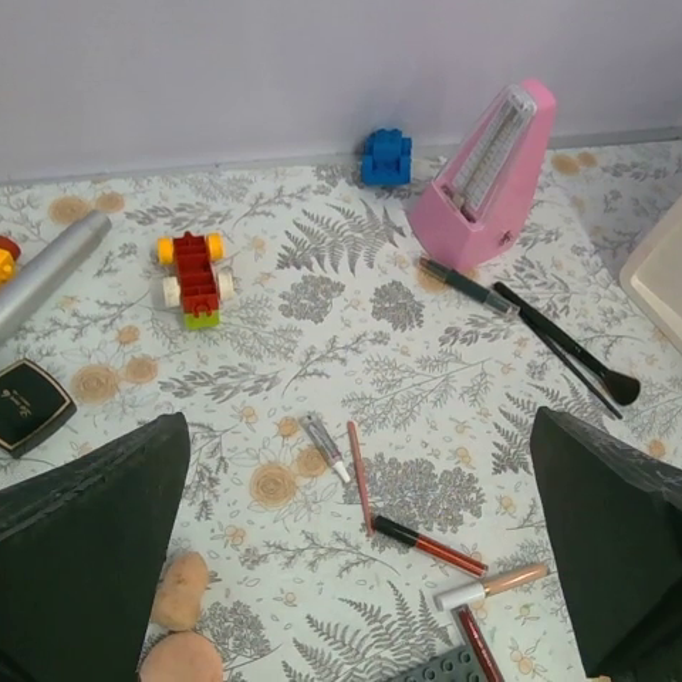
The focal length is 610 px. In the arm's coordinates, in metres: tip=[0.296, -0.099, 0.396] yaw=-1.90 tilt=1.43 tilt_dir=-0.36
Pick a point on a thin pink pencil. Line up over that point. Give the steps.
Thin pink pencil: pixel (358, 462)
Spot straight below the gripper: (265, 628)
Offset right in the image ≈ 0.072 m
Offset up in the image ≈ 0.139 m
Image right, in the arm's axes = (cos(yaw), sin(yaw)) = (cos(-1.90), sin(-1.90)) = (-0.323, -0.946)
Image up, in the arm's axes = (-sin(yaw), cos(yaw)) = (0.946, -0.323)
Move = offset right × image right + offset up × image up = 0.072 × (-0.323, -0.946) + 0.139 × (0.946, -0.323) = (0.108, -0.113) m
New position = tip + move = (0.296, -0.099) + (0.108, -0.113) = (0.404, -0.212) m
Length of the move = √(0.108² + (-0.113)²) = 0.156 m
Lined up before moving (within 0.02 m)? 0.156 ≥ 0.02, so no
